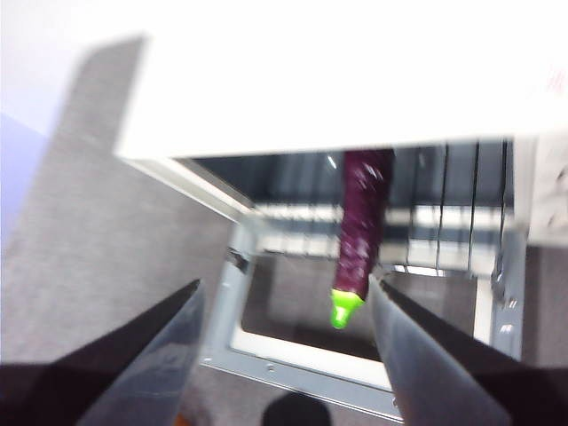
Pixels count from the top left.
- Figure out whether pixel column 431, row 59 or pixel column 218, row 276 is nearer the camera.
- Pixel column 431, row 59
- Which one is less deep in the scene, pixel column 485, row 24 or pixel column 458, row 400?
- Pixel column 458, row 400
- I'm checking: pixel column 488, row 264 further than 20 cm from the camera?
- Yes
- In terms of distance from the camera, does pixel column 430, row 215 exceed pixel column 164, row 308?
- Yes
